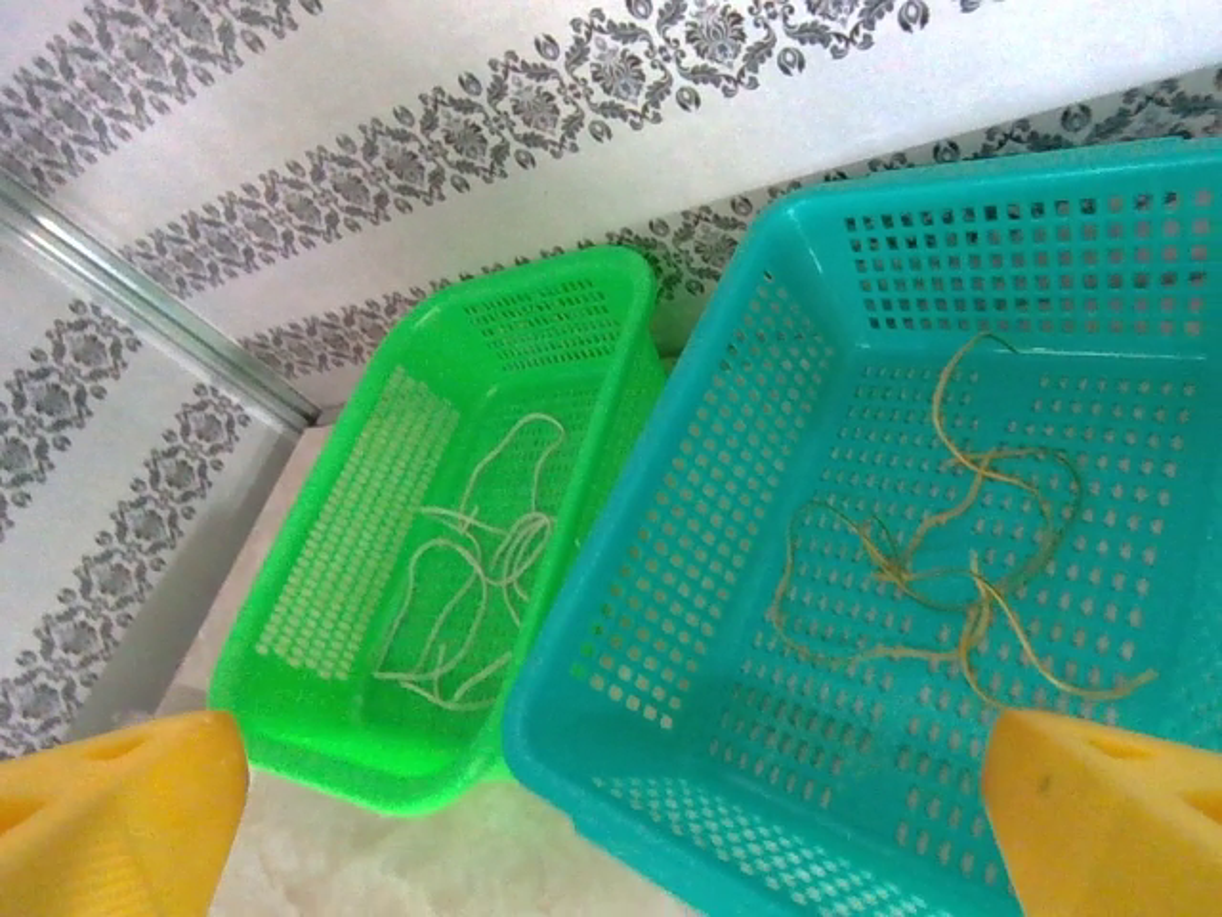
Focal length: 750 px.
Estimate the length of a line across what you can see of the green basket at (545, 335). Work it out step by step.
Actual size ≈ 37.0 cm
Edges: (333, 792), (546, 260)
Apparent size = √((546 − 333)² + (792 − 260)²) = 573 px
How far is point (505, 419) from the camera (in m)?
0.627
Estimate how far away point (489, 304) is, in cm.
59.0
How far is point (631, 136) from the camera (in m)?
0.444
